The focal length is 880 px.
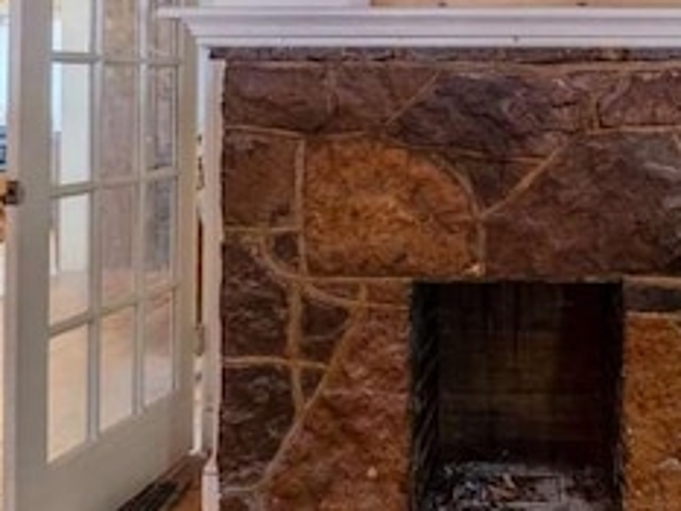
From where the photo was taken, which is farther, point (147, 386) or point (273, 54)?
point (147, 386)

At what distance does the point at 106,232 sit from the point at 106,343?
299mm

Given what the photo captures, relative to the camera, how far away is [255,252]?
7.28ft

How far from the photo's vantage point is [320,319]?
221 cm

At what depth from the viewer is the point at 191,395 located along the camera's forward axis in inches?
115

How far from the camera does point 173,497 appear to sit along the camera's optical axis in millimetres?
2683

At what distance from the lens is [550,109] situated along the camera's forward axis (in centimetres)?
200

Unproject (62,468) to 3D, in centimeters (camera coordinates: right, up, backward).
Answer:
(-64, -50, -244)

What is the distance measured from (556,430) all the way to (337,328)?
779 mm

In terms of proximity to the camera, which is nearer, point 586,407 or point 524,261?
point 524,261

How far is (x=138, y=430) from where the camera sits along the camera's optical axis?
272 cm

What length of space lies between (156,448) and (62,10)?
4.14 feet

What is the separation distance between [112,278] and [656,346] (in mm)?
1452

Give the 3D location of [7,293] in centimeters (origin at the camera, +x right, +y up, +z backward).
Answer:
(-74, -7, -227)

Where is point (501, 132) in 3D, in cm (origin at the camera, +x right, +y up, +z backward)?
(38, 29, -204)

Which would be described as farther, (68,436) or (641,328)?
(68,436)

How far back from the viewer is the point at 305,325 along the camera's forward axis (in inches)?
87.3

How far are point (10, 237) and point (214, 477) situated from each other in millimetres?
767

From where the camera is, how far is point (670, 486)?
2085 millimetres

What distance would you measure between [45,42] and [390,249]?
943mm

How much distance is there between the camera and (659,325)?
2043mm
